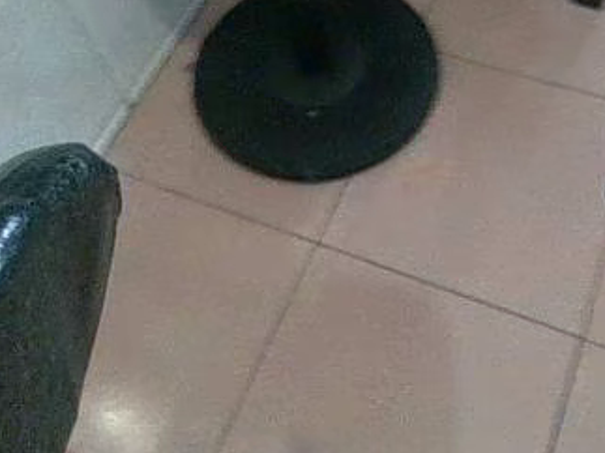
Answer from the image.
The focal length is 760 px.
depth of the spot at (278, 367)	0.778m.
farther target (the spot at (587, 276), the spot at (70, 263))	The spot at (587, 276).
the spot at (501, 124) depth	0.834m.
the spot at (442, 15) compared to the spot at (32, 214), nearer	The spot at (32, 214).
